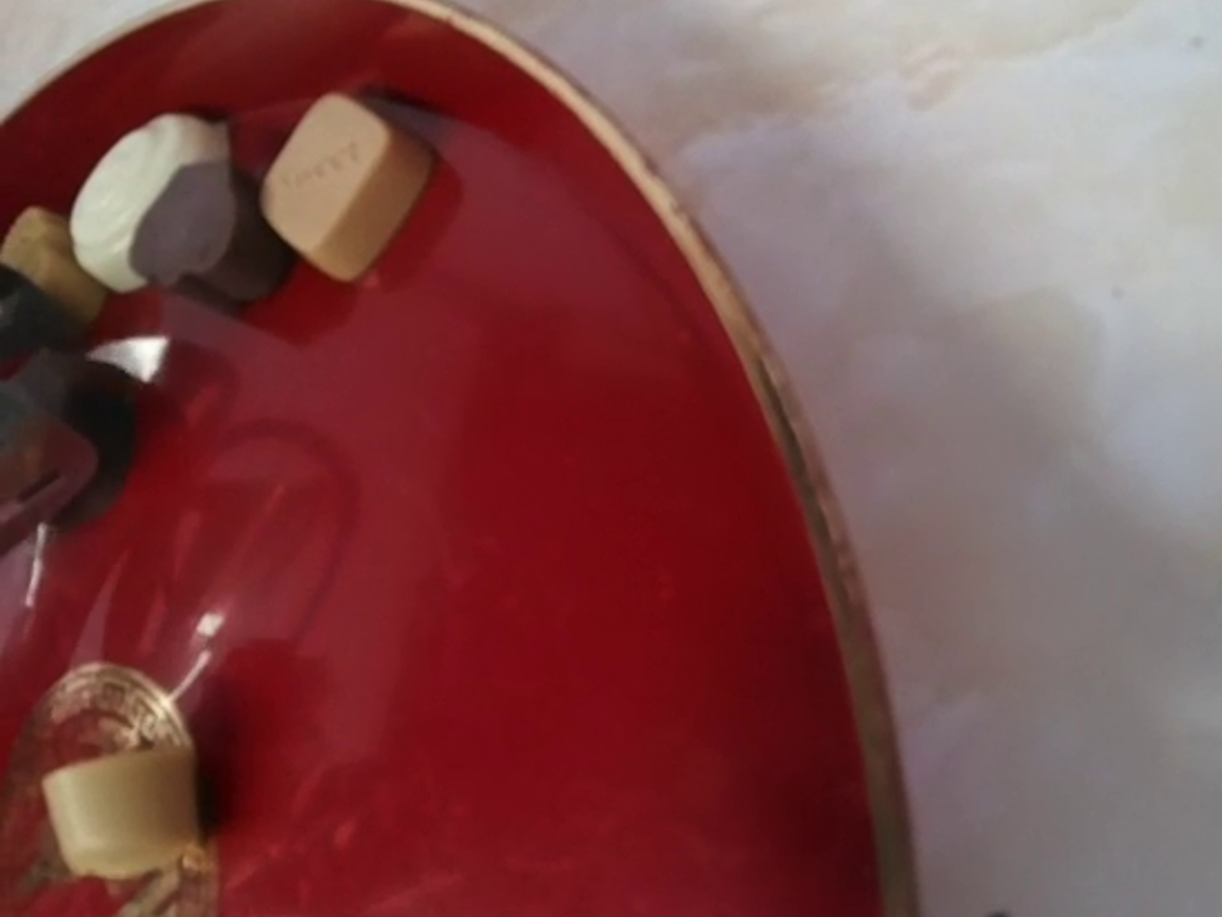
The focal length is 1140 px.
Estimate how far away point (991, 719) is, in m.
0.116
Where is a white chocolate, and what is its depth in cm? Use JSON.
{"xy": [137, 168], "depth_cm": 19.8}
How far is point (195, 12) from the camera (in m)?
0.185
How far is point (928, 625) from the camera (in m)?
0.122
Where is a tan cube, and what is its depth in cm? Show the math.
Pixel: (344, 184)
Edges: (301, 252), (383, 120)
Size in the image = sqrt((383 - 301)**2 + (252 - 120)**2) = 155 px
Actual size ~ 2.4 cm
Depth = focal length * actual size / size in the image = 1140 * 2.4 / 155 = 17.7 cm
